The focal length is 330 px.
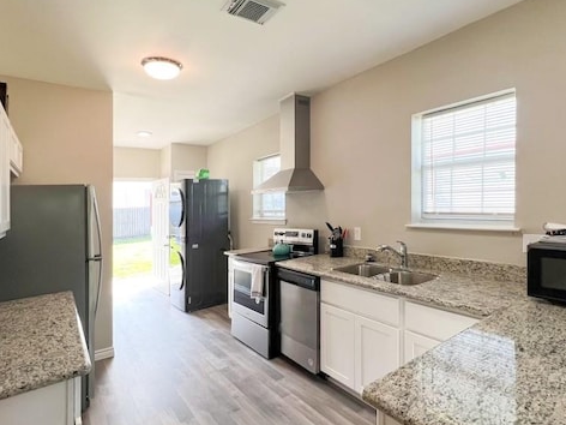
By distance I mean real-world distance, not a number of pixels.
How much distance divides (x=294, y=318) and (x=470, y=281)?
145 centimetres

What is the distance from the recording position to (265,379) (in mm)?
2672

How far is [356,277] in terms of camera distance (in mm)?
2305

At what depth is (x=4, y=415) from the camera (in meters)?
1.07

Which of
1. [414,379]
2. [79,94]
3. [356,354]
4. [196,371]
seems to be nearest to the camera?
[414,379]

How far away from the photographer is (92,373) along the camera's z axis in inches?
105

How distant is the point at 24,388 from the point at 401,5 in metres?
2.54

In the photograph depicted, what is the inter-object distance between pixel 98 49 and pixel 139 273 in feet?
19.4

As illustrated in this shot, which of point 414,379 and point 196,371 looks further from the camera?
point 196,371

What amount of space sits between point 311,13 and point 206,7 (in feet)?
2.09

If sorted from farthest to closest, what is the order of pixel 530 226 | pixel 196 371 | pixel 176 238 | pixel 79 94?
pixel 176 238, pixel 79 94, pixel 196 371, pixel 530 226

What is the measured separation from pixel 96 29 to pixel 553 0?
282cm

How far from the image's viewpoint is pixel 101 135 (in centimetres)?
343

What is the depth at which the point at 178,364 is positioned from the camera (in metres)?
3.02

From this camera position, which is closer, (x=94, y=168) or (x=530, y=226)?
(x=530, y=226)

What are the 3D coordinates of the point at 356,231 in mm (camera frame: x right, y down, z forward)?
(707, 182, 3041)

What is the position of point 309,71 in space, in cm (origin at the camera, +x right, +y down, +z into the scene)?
(25, -126, 297)

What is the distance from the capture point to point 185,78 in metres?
3.19

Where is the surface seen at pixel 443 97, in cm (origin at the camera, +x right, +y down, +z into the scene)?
(118, -84, 235)

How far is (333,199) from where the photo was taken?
3309mm

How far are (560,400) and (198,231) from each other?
14.5 feet

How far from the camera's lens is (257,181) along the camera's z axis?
4881mm

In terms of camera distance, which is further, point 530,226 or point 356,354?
point 356,354
